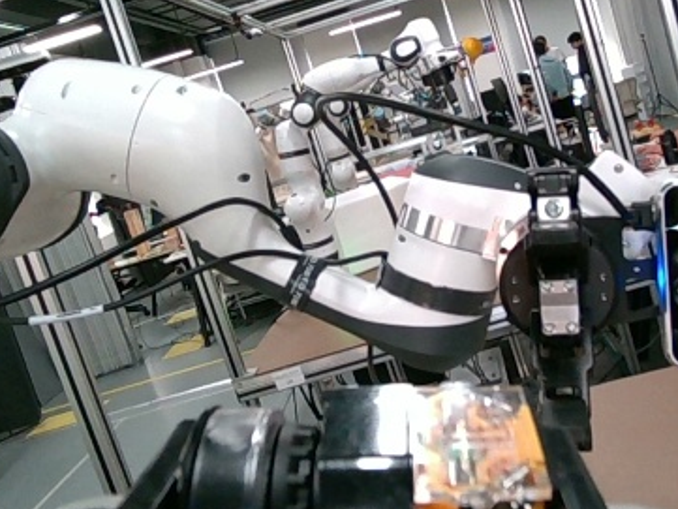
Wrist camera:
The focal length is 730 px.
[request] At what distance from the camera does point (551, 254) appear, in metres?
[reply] 0.441 m
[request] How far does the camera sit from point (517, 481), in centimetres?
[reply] 12.7 cm
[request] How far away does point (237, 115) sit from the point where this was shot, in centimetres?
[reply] 57.5 cm
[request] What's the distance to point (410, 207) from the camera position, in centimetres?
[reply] 53.2 cm
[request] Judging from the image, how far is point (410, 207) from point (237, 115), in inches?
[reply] 6.2 in
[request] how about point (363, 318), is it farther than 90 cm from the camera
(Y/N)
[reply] N
